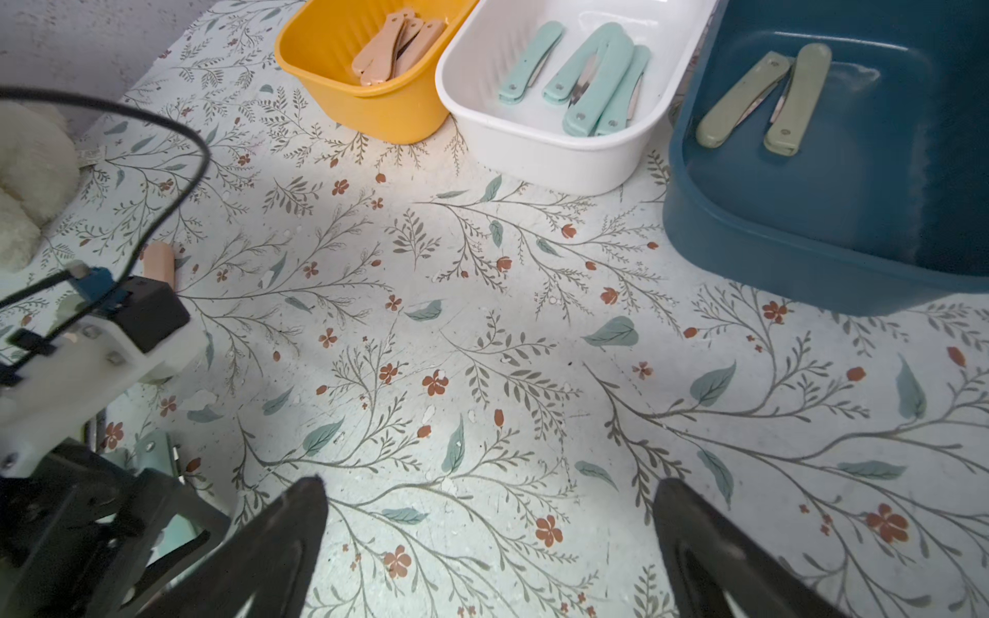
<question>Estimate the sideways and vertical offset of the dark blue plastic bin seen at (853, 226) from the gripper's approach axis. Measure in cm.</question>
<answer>right by 23.5 cm, then up by 2.9 cm</answer>
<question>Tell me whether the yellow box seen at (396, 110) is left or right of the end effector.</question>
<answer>left</answer>
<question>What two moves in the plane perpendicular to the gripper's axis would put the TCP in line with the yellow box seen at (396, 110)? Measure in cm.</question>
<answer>left by 7.8 cm, then up by 9.2 cm</answer>
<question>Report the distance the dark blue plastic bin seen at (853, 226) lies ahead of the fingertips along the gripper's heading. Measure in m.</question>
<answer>about 0.161 m</answer>
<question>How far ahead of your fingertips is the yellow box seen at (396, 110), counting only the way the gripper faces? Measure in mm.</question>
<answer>about 254 mm</answer>
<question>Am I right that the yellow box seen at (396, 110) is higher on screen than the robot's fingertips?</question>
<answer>yes</answer>
